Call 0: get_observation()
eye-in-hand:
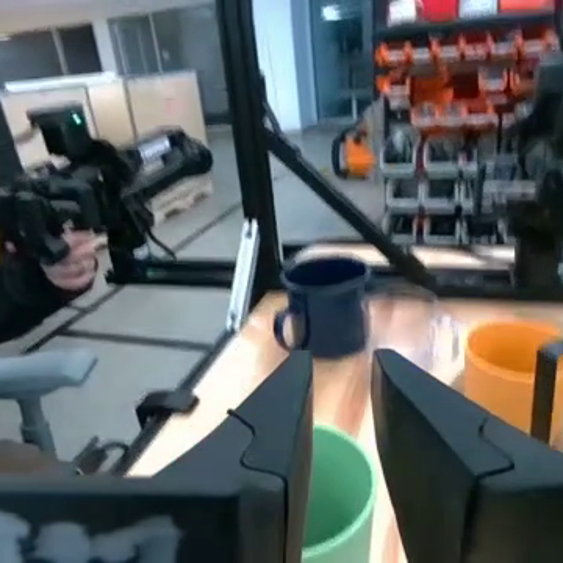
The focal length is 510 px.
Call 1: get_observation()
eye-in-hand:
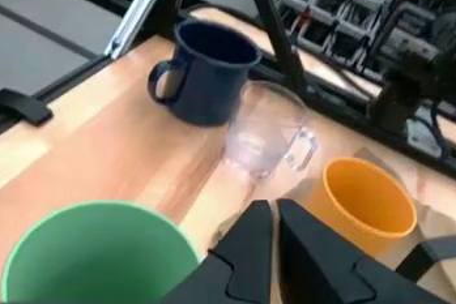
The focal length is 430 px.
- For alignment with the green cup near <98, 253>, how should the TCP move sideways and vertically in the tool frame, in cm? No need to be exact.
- Left 8 cm, down 8 cm.
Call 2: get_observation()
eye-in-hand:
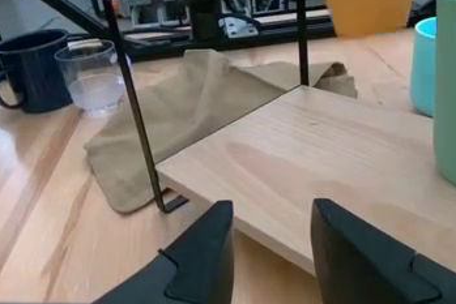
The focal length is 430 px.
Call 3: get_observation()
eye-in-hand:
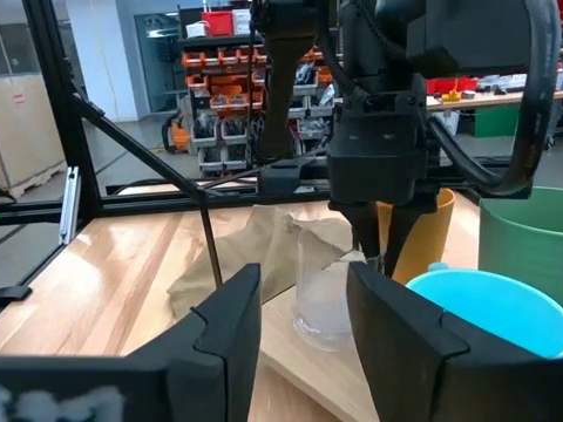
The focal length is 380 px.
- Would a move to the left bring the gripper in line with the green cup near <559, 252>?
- No.
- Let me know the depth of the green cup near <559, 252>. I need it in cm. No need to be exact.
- 22 cm.
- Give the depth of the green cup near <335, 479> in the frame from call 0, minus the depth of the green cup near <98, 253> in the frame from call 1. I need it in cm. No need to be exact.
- 5 cm.
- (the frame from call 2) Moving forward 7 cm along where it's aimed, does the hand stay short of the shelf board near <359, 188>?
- Yes.
